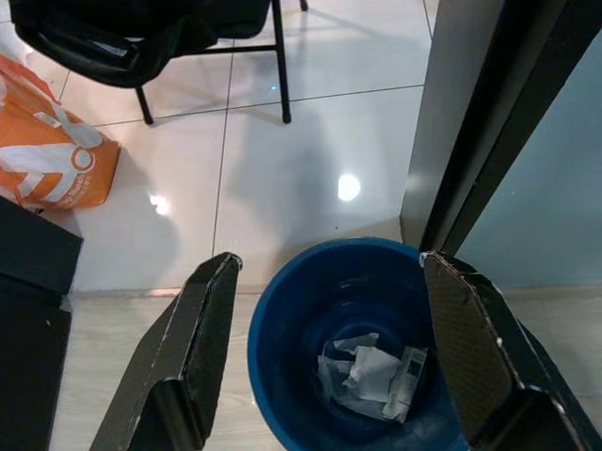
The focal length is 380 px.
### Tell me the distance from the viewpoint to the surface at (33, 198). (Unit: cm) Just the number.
85.4

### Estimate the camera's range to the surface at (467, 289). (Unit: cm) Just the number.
8.4

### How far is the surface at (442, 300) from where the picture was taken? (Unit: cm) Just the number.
9.7

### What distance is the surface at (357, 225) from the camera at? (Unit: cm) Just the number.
85.6

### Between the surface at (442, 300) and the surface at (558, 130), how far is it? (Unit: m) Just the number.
0.244

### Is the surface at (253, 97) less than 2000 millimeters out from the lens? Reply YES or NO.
YES.

